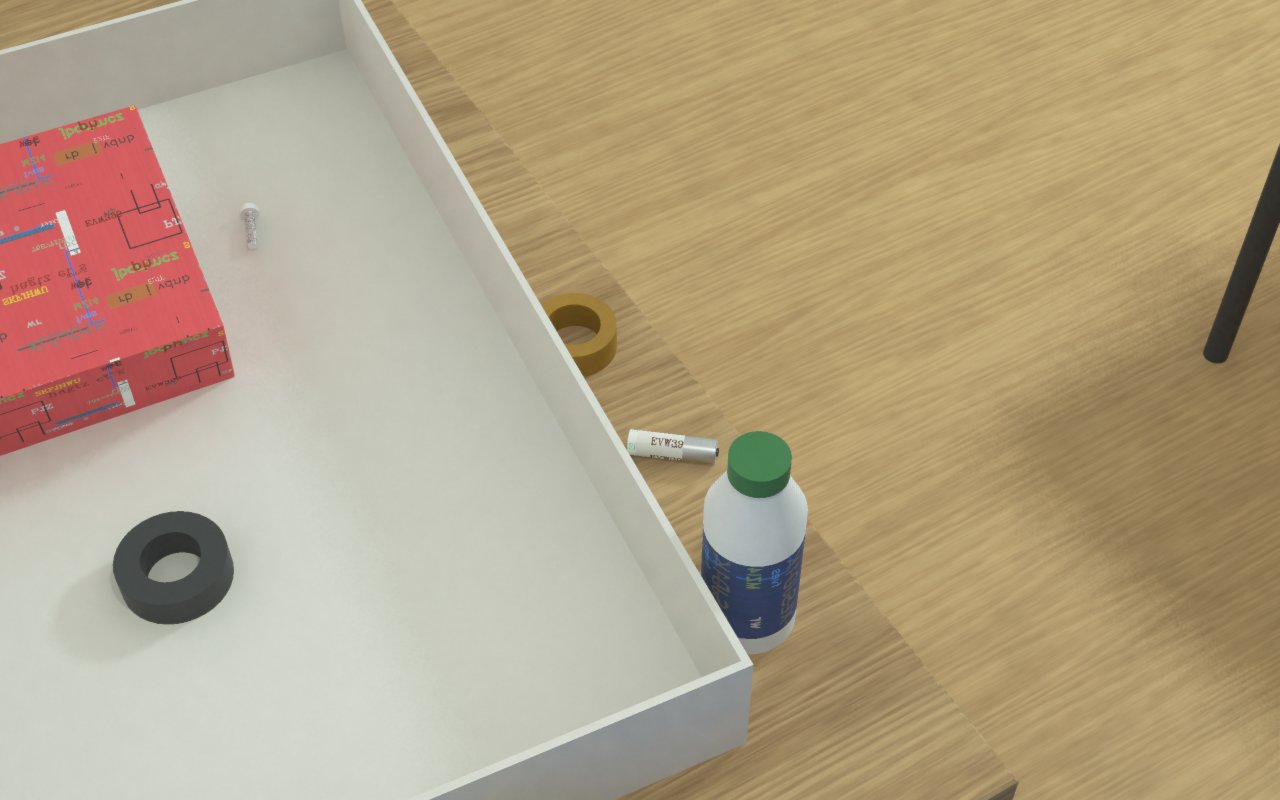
### Quick sanity check: the bottle at column 755, row 541 more than 52 inches out from the camera?
nope

### Tell me the distance from the camera to point column 361, row 215. Give it in inches. No need to be exact. Spell it out.
forty-four inches

### Compare point column 254, row 90 with the battery at column 672, row 447: which one is closer to the camera?
the battery at column 672, row 447

### From the camera, how far is the bolt at column 250, row 217? Give it in inches. No need to be exact. Spell it out.
forty-four inches

### Tell me how far into the scene point column 9, row 447 sits, measured from the camera. Give it in inches. No need to be exact. Spell it out.
thirty-nine inches

### Point column 704, row 574 is how far from the camera? Give it in inches. No need to be exact. Spell it out.
thirty-five inches

### I want the one farther from the camera, point column 913, row 279 or point column 148, row 37.
point column 913, row 279

